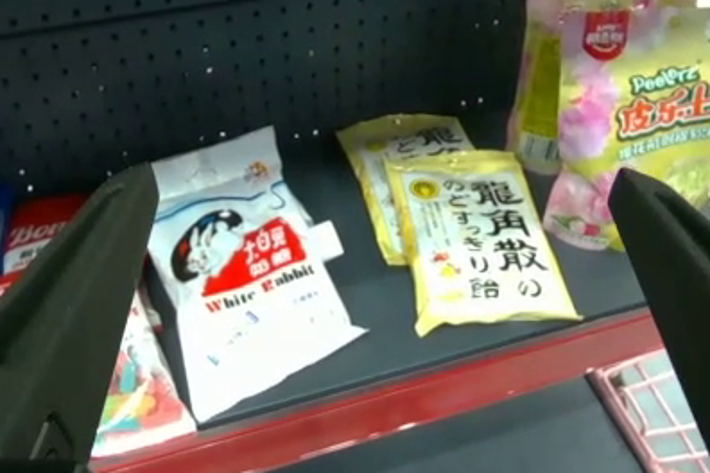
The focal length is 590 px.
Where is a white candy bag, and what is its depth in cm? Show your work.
Position in the image: (262, 316)
Edges: (169, 297), (311, 233)
Size in pixels = sqrt((311 - 169)^2 + (297 - 233)^2) = 156 px
True size ≈ 12.4 cm
Depth = focal length * true size / size in pixels = 590 * 12.4 / 156 = 46.9 cm
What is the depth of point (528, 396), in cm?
86.6
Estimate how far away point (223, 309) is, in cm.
45.0
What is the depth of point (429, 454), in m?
0.81
